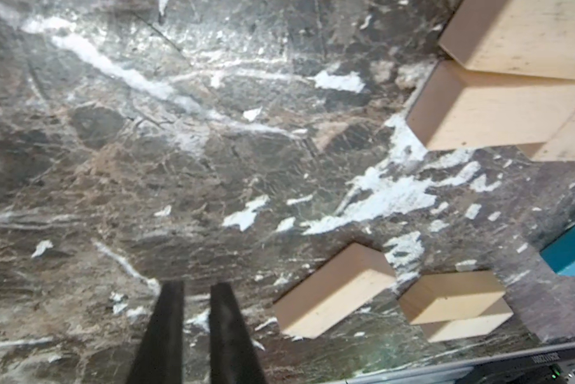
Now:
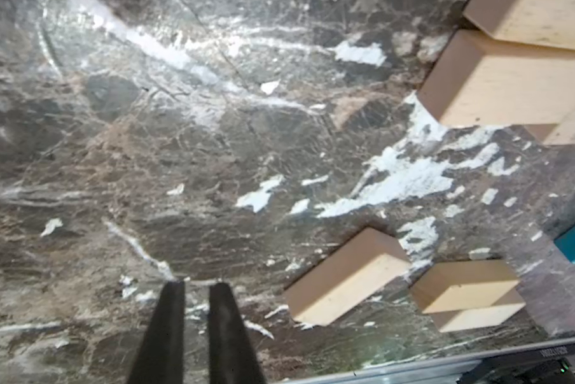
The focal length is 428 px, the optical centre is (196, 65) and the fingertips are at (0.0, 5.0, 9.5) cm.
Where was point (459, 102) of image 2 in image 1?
[444, 129]
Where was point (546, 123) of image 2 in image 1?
[532, 143]
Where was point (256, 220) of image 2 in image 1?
[243, 237]
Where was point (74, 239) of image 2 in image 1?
[65, 259]
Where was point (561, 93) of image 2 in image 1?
[544, 116]
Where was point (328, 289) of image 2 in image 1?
[316, 303]
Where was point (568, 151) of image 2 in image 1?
[549, 167]
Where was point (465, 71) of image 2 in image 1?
[448, 100]
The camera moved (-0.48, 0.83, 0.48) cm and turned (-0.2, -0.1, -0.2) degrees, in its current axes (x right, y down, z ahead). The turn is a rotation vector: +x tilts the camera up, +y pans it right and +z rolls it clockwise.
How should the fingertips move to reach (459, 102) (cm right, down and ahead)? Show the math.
Same point in image 1: (444, 129)
Lens distortion: small, but non-square pixels can throw off triangulation
Depth by eye ≈ 14.2 cm
Right of the camera = (x - centre x) * depth / focal length = (459 - 196) * 14.2 / 428 = 8.7 cm
Down from the camera = (y - centre y) * depth / focal length = (102 - 65) * 14.2 / 428 = 1.2 cm
Offset = (right, down, depth) - fingertips = (8.7, 1.2, 14.2) - (0.0, 5.0, 9.5) = (8.7, -3.8, 4.7) cm
Between the fingers? no
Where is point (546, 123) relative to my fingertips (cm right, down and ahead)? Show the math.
Same point in image 1: (532, 143)
Lens distortion: small
Without the rotation = (532, 143) rotated by (0.2, 0.1, 0.2) degrees = (533, 143)
Parallax in y = 143 - 123 = 20 px
Pixels from centre = 143 - 65 = 78 px
Depth = (focal length * move down - pixels from centre * move ahead) / parallax = (428 * 0.83 - 78 * 0.48) / 20 = (355.24 - 37.44) / 20 = 317.8 / 20 = 15.9 cm
Right of the camera ≈ 13.0 cm
Down from the camera ≈ 2.0 cm
Offset = (right, down, depth) - fingertips = (13.0, 2.0, 15.9) - (0.0, 5.0, 9.5) = (13.0, -3.0, 6.4) cm
Between the fingers? no
